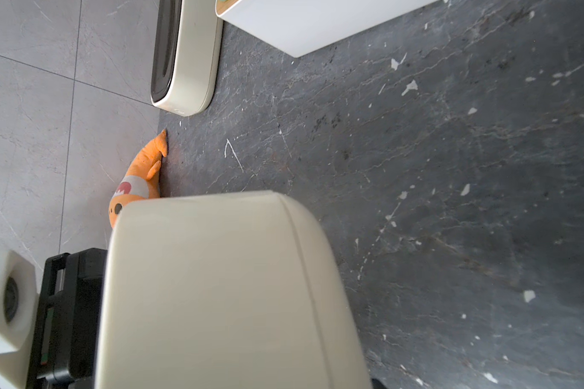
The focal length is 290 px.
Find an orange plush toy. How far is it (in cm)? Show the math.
Position in the image: (139, 183)
Opposite edges: (127, 171), (158, 190)
Size in the image = sqrt((158 - 127)**2 + (190 - 171)**2) = 36 px
Real size ~ 7.2 cm
Depth = focal length * real size / size in the image = 290 * 7.2 / 36 = 58.0 cm
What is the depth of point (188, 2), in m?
0.396
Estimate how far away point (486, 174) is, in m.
0.167
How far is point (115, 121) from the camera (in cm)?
68.5
